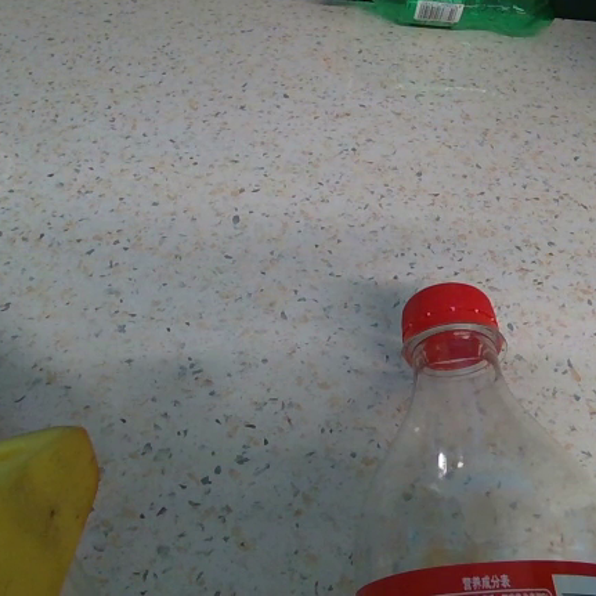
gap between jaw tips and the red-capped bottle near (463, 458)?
5.0 cm from the fingertips.
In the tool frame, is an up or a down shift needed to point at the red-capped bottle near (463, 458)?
Move the gripper down.
